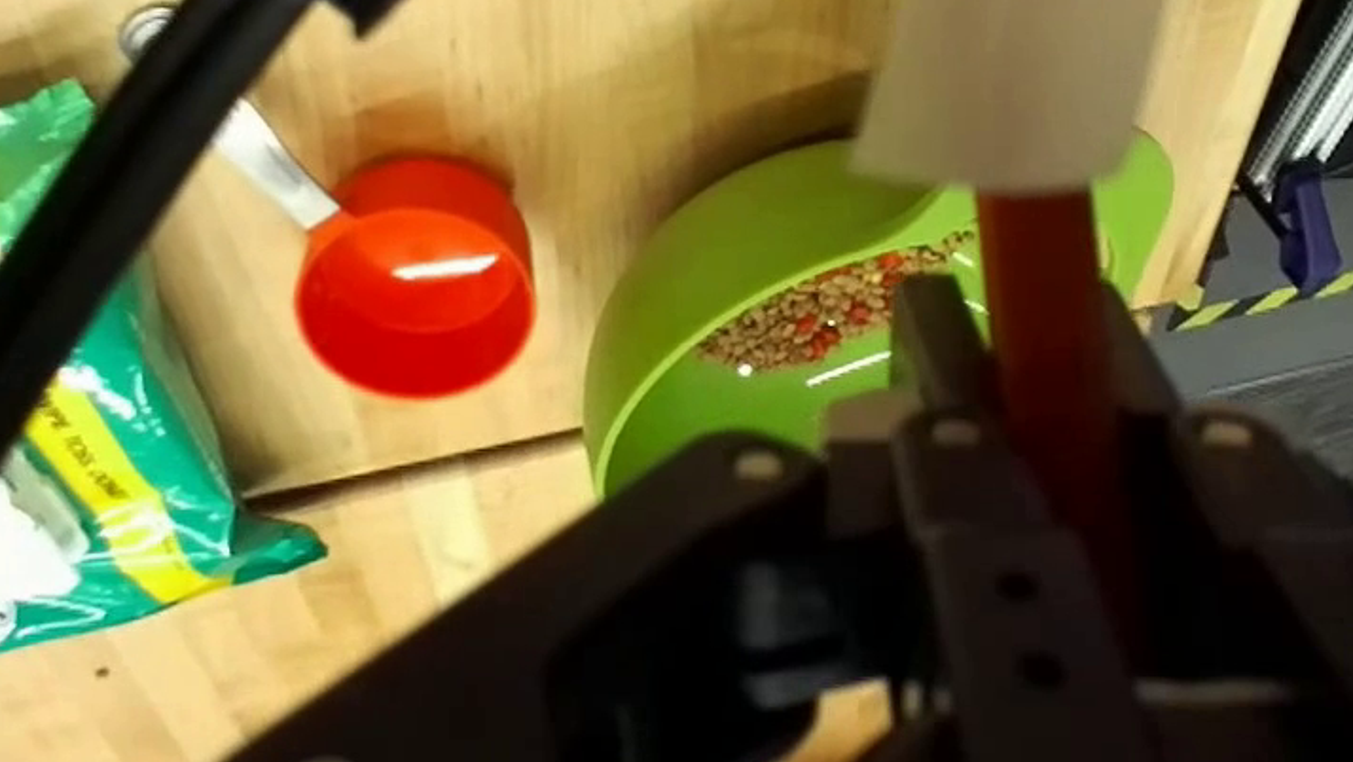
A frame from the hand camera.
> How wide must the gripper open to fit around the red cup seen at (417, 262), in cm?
7.2
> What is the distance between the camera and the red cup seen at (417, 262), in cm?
44.5
